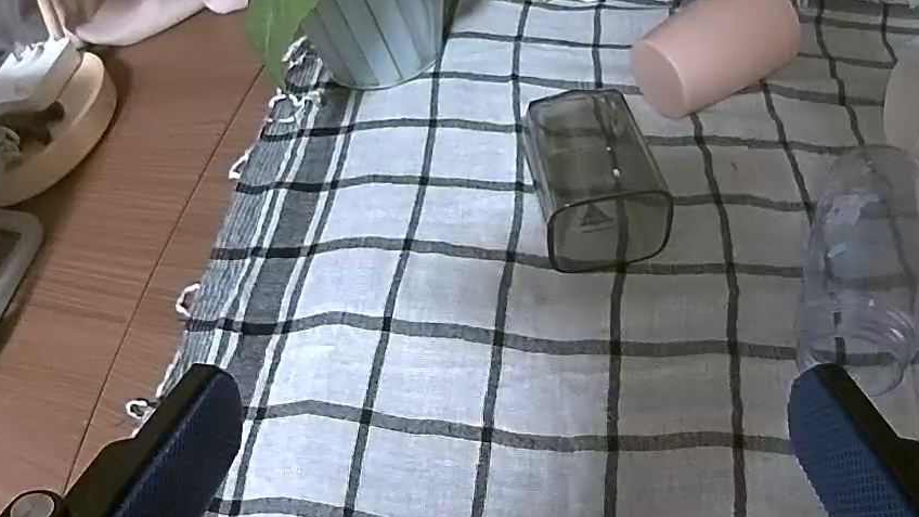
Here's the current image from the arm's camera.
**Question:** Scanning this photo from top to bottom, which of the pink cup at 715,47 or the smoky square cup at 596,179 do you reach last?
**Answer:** the smoky square cup

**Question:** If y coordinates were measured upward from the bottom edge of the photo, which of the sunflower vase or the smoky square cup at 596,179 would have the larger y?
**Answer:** the sunflower vase

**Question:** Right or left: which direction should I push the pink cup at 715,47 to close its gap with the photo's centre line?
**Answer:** left

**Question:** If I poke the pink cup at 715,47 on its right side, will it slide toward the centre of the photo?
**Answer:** yes

